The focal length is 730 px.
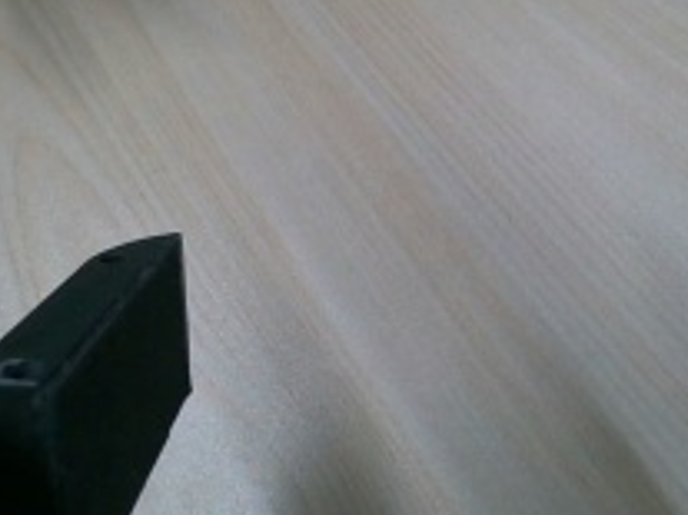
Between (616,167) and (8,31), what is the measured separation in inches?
6.13

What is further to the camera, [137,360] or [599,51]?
[599,51]

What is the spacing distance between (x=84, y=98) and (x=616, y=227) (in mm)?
125

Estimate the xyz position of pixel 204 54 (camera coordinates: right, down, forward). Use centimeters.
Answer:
(-3.4, -4.9, 17.5)

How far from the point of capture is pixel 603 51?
0.156 metres

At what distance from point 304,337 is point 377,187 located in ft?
0.114

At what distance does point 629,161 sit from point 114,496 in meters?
0.113

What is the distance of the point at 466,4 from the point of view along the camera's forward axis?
0.554 ft

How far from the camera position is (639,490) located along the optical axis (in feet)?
0.376

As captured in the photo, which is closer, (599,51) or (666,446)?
(666,446)

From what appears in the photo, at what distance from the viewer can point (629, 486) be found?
11.5 cm

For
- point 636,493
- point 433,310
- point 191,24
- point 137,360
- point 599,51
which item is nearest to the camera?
point 137,360

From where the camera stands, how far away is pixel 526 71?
15.7cm

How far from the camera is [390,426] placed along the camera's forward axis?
126 mm

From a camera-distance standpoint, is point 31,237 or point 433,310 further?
point 31,237

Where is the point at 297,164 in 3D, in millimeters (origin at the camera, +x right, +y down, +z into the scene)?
(-10, -20, 155)

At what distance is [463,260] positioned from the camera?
138 millimetres

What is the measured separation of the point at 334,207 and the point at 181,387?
0.207ft

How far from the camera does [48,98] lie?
17.6 centimetres

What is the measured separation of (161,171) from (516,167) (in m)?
0.077

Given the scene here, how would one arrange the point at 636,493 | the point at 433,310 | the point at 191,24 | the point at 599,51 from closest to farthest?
the point at 636,493
the point at 433,310
the point at 599,51
the point at 191,24

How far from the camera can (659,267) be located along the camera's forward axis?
5.15 inches

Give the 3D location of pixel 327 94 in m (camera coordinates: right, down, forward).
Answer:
(-0.004, -0.037, 0.163)
